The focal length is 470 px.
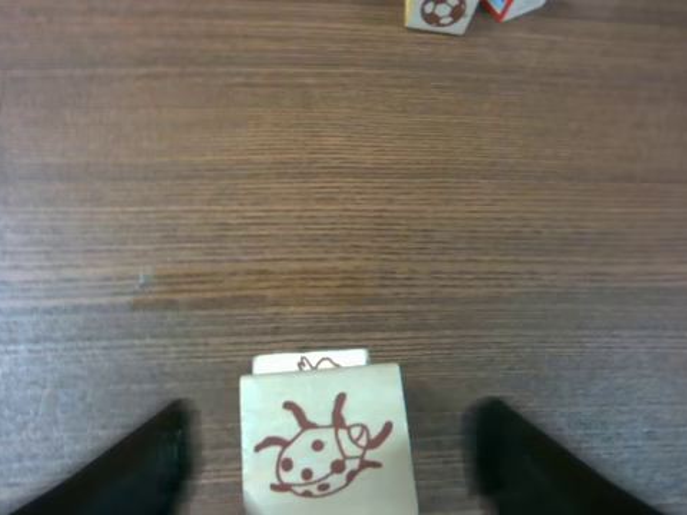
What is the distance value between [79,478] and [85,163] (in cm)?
16.5

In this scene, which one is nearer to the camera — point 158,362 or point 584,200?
point 158,362

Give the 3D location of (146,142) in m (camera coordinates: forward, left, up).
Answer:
(0.199, 0.085, 0.050)

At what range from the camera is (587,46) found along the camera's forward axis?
0.251 metres

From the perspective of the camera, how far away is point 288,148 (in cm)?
20.7

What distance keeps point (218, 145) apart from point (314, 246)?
0.206ft

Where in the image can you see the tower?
(327, 451)

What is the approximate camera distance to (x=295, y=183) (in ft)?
0.661

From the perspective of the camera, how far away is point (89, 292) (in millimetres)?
175

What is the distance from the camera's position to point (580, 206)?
8.45 inches

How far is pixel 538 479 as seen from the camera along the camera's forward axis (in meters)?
0.066

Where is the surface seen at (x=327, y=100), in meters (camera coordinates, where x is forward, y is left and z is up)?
(0.218, 0.008, 0.073)

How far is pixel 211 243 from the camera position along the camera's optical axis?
187mm

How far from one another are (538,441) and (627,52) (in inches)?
10.26

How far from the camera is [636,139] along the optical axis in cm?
23.2

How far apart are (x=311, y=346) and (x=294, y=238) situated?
4.5 centimetres

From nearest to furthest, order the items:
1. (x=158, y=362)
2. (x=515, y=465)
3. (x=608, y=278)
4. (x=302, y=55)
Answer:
(x=515, y=465) < (x=158, y=362) < (x=608, y=278) < (x=302, y=55)
